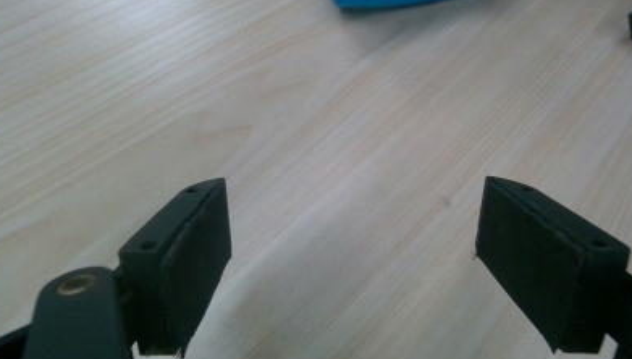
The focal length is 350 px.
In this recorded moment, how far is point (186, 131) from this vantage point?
0.16 m

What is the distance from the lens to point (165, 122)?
0.535 ft

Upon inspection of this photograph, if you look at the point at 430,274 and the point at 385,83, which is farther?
the point at 385,83

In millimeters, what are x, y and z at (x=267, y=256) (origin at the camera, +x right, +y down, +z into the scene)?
(-19, 30, 138)

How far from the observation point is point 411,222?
148 millimetres

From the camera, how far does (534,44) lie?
204 millimetres

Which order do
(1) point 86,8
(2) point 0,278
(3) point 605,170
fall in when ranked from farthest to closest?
(1) point 86,8, (3) point 605,170, (2) point 0,278

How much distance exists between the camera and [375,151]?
163mm

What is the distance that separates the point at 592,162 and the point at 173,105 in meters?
0.20

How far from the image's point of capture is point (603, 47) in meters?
0.21

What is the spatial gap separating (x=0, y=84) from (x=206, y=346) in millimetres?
158

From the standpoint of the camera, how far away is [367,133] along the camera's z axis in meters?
0.17

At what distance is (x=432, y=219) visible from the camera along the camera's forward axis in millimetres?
150

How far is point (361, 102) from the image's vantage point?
0.17 m

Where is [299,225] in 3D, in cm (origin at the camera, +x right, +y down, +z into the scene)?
(-0.7, 1.9, 14.5)

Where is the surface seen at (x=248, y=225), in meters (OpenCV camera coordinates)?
(-0.028, 0.019, 0.143)

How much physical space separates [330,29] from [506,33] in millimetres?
107

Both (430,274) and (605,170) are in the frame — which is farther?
(605,170)

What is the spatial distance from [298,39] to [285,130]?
61 mm

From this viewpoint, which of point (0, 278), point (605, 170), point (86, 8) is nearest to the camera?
point (0, 278)

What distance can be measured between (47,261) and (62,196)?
0.03 metres

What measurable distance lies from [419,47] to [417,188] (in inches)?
3.51

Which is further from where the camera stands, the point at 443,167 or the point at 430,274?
the point at 443,167
